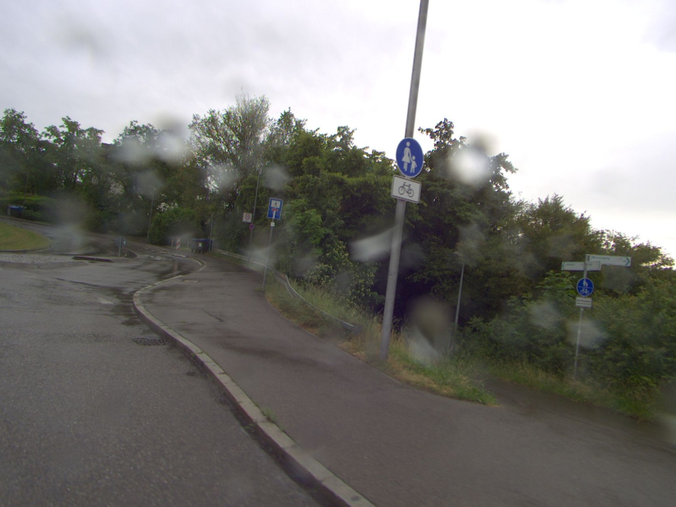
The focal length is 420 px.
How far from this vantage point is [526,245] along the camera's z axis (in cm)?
1552

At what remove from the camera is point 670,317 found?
9.31 metres

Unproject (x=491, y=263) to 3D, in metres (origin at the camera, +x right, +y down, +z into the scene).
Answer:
(5.64, 0.36, 15.05)

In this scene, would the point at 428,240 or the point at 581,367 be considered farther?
the point at 428,240

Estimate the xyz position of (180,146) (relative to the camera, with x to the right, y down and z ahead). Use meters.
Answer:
(-13.98, -9.16, 38.14)

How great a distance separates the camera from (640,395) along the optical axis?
7.91m

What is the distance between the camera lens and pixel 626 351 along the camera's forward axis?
27.5 ft

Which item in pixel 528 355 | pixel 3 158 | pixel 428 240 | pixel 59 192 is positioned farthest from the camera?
pixel 59 192

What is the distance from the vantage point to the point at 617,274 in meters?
16.6

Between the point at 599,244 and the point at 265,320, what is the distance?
1186cm

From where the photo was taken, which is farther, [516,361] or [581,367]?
[516,361]

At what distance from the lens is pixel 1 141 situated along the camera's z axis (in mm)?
63139

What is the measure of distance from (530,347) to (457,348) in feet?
8.65

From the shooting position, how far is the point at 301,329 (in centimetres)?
831

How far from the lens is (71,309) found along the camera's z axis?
851cm

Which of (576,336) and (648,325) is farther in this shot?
(576,336)

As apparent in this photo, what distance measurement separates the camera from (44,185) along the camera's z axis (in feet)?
246

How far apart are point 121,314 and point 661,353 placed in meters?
10.8

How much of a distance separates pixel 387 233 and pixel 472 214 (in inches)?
167

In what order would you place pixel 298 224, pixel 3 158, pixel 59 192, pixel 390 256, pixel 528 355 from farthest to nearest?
pixel 59 192 → pixel 3 158 → pixel 390 256 → pixel 298 224 → pixel 528 355

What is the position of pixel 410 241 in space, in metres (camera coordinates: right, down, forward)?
(3.20, -0.49, 18.30)

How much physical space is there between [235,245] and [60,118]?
50.5 meters

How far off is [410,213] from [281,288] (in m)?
8.12
